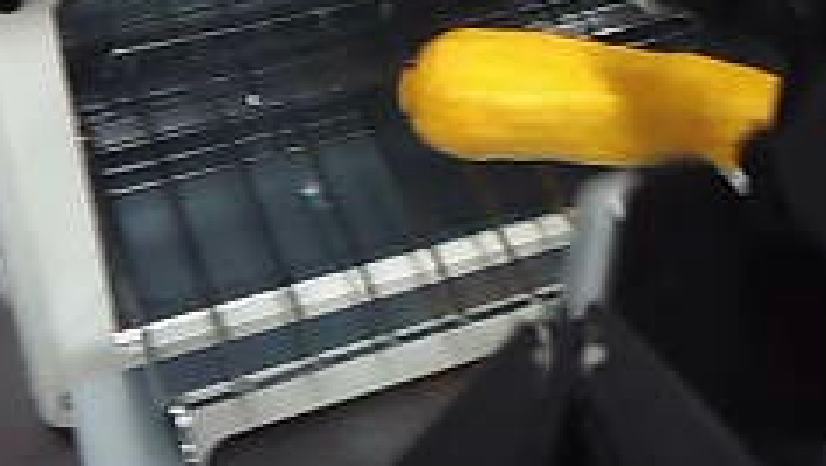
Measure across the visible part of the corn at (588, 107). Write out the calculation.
Real size ≈ 3.9 cm
Edges: (585, 166), (592, 40)
Apparent size = √((592 − 585)² + (166 − 40)²) = 126 px
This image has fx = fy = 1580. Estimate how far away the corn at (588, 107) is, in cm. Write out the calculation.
Distance = focal length × real size / apparent size = 1580 × 3.9 / 126 = 48.9 cm
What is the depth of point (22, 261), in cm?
44.8
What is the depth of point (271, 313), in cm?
51.3
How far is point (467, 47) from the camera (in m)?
0.485
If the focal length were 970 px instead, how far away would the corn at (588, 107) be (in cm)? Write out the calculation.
Distance = focal length × real size / apparent size = 970 × 3.9 / 126 = 30.0 cm
